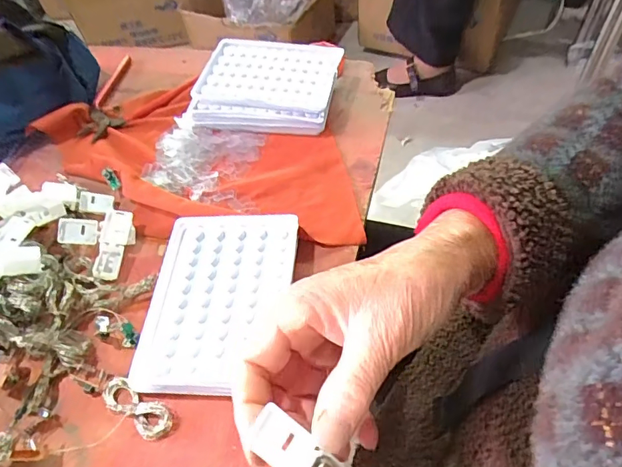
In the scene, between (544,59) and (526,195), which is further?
(544,59)

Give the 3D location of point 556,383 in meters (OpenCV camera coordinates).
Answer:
(0.093, 0.057, 0.182)

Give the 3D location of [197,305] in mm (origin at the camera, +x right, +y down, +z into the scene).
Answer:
(-76, 48, 319)

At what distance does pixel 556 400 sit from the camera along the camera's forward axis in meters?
0.176

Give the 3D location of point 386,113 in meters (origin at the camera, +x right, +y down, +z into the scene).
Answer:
(0.075, -0.120, 0.477)

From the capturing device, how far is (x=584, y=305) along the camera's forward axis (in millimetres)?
211

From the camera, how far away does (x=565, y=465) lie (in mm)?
160

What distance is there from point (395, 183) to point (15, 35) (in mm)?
570

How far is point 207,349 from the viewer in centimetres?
29.8

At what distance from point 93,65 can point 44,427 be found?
38.5 centimetres

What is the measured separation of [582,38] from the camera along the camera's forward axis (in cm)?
118.4

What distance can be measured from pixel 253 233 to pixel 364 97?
218 millimetres

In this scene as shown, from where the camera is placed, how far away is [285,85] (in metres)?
0.453

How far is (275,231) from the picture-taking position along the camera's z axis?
355mm

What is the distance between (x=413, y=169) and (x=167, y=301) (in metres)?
0.580

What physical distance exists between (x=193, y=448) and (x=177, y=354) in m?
0.056

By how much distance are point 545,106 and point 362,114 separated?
95.1 cm

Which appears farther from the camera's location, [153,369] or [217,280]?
[217,280]

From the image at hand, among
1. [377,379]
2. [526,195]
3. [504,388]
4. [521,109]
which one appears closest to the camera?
[377,379]

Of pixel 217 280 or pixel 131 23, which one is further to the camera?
pixel 131 23

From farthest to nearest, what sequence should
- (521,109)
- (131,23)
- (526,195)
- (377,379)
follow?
1. (131,23)
2. (521,109)
3. (526,195)
4. (377,379)

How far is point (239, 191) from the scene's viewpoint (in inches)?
16.15

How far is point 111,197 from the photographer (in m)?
0.417
